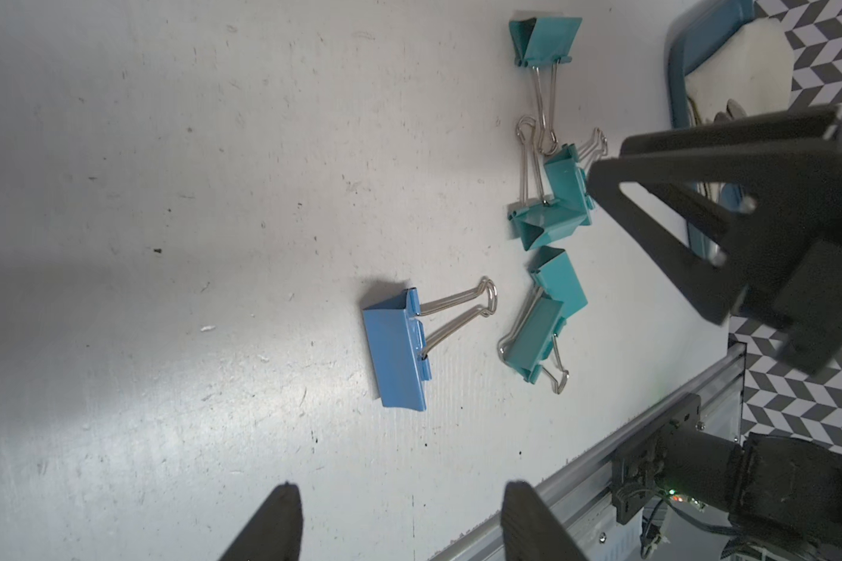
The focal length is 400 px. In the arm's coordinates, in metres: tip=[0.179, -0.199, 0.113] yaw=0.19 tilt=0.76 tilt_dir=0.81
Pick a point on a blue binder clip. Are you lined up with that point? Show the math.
Blue binder clip: pixel (394, 331)
Spot straight below the gripper: (246, 382)
Offset right in the image ≈ 0.068 m
Offset up in the image ≈ 0.014 m
Image right, in the arm's axes = (cos(yaw), sin(yaw)) = (cos(0.19), sin(0.19)) = (0.982, 0.189)
Image up, in the arm's axes = (-sin(yaw), cos(yaw)) = (-0.189, 0.982)
Move = offset right × image right + offset up × image up = 0.068 × (0.982, 0.189) + 0.014 × (-0.189, 0.982) = (0.064, 0.027) m
New position = tip + move = (0.179, -0.199) + (0.064, 0.027) = (0.243, -0.172) m
Length of the move = √(0.064² + 0.027²) = 0.069 m
Lined up (within 0.02 m)? 0.069 ≥ 0.02, so no
